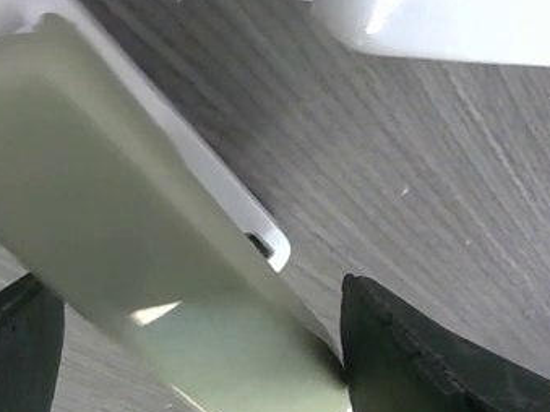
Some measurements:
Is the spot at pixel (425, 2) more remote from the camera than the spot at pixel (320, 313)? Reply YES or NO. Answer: NO.
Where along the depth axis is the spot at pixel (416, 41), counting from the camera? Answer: 11.7 centimetres.
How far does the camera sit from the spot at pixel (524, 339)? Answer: 30.6 centimetres.
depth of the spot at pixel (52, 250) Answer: 10.1 centimetres.
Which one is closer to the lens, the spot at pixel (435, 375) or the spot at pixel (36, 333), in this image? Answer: The spot at pixel (435, 375).
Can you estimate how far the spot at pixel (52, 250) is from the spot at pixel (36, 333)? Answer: 3.1 centimetres.
